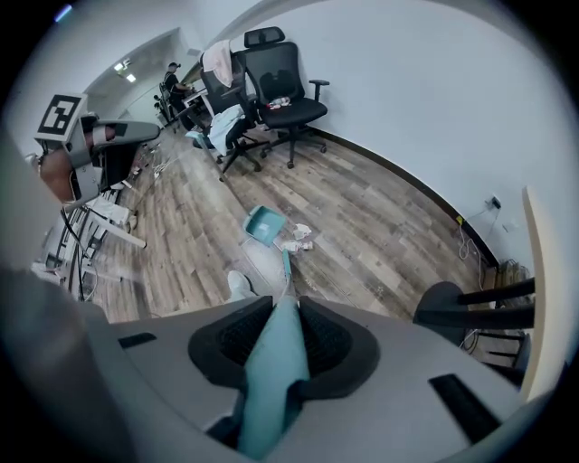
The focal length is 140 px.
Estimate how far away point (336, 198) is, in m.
0.997
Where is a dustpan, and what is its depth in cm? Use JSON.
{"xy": [264, 225], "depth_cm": 98.6}
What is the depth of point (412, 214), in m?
0.830
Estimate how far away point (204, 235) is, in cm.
105.8
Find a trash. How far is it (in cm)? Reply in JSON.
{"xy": [303, 231], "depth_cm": 92.3}
